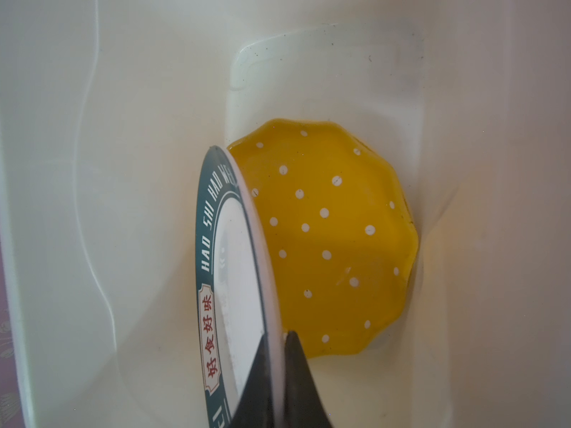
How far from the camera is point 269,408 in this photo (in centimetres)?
6.4

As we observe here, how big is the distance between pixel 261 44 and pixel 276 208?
14.7 centimetres

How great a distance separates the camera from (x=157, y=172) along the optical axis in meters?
0.189

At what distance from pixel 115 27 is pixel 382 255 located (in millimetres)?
233

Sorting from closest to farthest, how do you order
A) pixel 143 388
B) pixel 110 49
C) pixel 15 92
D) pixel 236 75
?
pixel 15 92
pixel 110 49
pixel 143 388
pixel 236 75

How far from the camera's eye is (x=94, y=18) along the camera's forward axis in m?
0.138

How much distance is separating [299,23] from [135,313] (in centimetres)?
26.0

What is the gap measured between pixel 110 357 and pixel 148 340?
2.7 cm

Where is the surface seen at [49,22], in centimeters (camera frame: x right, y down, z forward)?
(-12.7, -9.6, 12.2)

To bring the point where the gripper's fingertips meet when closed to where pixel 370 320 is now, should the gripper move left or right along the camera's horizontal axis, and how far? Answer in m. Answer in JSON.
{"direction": "right", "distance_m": 0.070}

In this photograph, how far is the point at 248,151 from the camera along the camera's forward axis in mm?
223

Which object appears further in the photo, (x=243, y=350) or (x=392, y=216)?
(x=392, y=216)

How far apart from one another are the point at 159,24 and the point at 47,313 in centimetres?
19.1

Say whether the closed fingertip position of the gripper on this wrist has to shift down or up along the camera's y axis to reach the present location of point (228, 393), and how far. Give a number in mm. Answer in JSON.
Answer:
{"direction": "down", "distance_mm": 57}

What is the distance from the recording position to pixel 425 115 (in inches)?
7.43

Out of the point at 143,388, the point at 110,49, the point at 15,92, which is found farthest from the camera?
the point at 143,388

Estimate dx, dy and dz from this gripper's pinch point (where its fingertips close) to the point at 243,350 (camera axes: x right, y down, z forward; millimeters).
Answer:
(-21, 26, 47)

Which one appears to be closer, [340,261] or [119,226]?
[119,226]

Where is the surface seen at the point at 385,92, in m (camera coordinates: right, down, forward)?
(0.080, -0.093, 0.196)

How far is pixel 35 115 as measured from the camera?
0.401 ft

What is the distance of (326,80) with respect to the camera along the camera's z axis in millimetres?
213

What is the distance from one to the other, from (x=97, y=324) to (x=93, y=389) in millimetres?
40

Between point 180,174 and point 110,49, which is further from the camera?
point 180,174

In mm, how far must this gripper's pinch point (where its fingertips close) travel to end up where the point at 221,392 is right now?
95

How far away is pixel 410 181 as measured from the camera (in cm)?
19.6

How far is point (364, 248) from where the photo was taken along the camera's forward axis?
0.627 ft

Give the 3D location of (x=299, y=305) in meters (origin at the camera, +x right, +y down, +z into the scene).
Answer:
(0.013, 0.078, 0.222)
